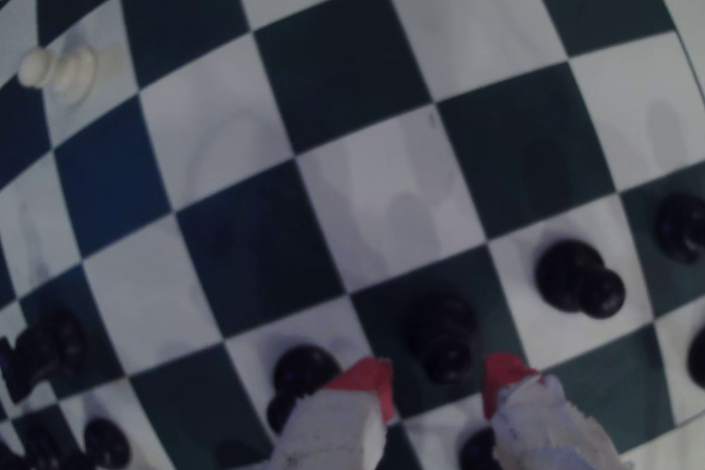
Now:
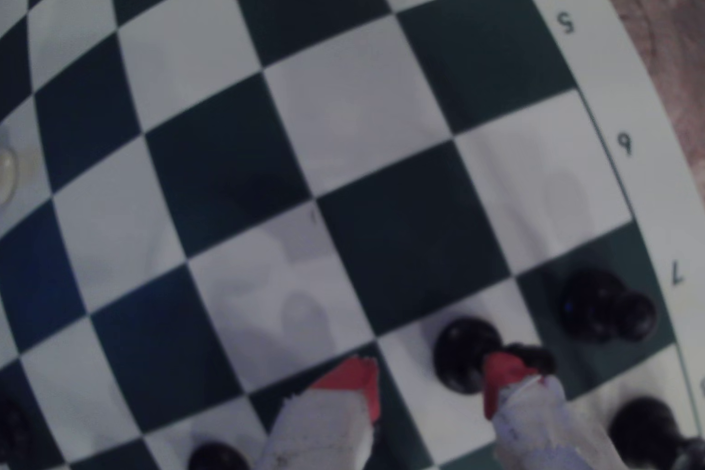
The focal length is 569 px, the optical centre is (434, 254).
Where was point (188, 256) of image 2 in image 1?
[296, 152]
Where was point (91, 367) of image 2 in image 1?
[171, 268]
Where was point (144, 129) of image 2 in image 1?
[253, 26]
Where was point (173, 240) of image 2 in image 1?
[281, 135]
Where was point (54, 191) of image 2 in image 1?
[141, 86]
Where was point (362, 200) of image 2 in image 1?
[482, 107]
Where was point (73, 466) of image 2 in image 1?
[133, 379]
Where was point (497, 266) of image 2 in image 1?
[603, 181]
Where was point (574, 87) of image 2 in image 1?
[673, 29]
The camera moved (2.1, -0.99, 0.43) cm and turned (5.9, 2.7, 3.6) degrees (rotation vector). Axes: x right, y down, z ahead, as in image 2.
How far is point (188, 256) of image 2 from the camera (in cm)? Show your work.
Same point in image 1: (296, 152)
Lens distortion: too large to triangulate
Estimated depth ≈ 13.2 cm
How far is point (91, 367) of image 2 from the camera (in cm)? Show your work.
Same point in image 1: (171, 268)
Lens distortion: too large to triangulate
Estimated depth ≈ 12.9 cm
